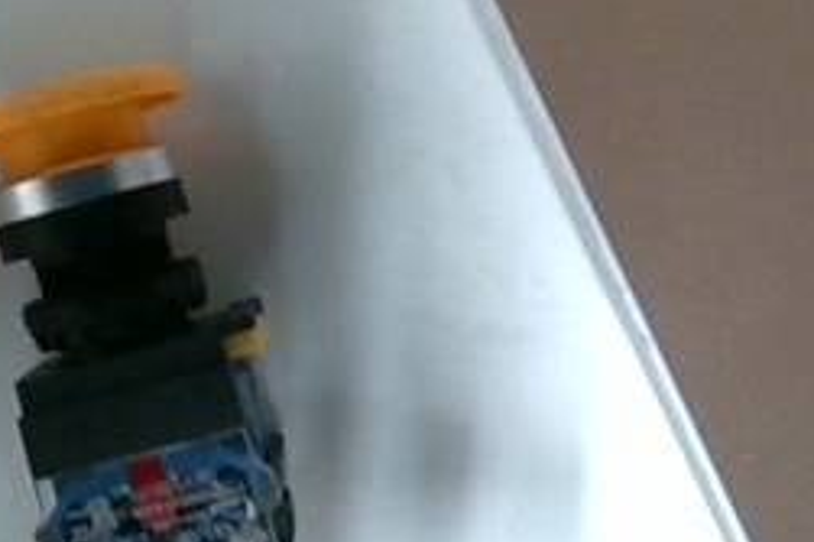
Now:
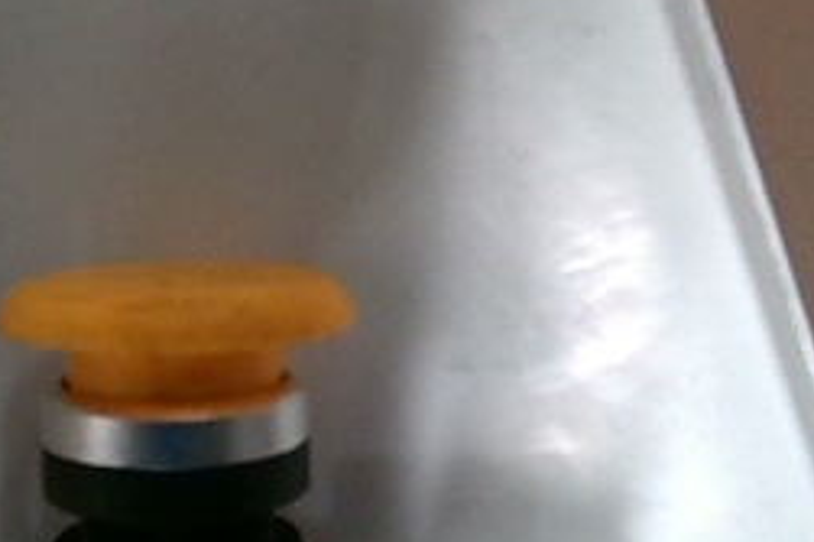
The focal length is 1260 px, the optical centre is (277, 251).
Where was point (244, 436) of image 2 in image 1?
[125, 173]
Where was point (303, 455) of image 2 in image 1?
[176, 188]
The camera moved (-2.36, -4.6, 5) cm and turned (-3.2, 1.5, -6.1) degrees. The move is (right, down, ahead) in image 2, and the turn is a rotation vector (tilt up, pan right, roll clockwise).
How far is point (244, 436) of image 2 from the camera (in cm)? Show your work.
In image 1: (125, 173)
Lens distortion: small
With the camera's turn undone = (125, 173) rotated by (3.2, -1.5, 6.1) degrees = (104, 84)
Parallax in y = 84 - 436 = -352 px
Pixels from centre = 84 - 251 = -167 px
Depth = (focal length * move down - pixels from centre * move ahead) / parallax = (1260 * (-4.6) - (-167) * 5) / (-352) = (-5796 - (-835)) / (-352) = -4961 / (-352) = 14.1 cm
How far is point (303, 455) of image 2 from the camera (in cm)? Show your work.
In image 1: (176, 188)
Lens distortion: small
With the camera's turn undone = (176, 188) rotated by (3.2, -1.5, 6.1) degrees = (153, 105)
Parallax in y = 105 - 455 = -350 px
Pixels from centre = 105 - 251 = -146 px
Depth = (focal length * move down - pixels from centre * move ahead) / parallax = (1260 * (-4.6) - (-146) * 5) / (-350) = (-5796 - (-730)) / (-350) = -5066 / (-350) = 14.5 cm
